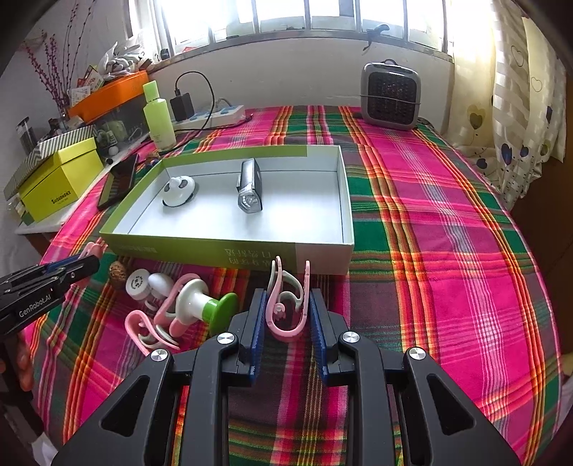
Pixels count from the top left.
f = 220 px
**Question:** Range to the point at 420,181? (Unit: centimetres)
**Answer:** 23.2 centimetres.

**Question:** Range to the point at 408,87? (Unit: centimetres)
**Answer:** 28.0 centimetres.

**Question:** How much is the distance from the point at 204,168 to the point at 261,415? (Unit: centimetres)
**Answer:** 27.5 centimetres.

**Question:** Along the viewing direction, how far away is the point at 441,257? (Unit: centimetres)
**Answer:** 15.8 centimetres.

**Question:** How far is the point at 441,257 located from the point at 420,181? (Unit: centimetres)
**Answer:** 12.1 centimetres.

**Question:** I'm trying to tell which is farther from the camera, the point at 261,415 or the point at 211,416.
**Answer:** The point at 261,415.

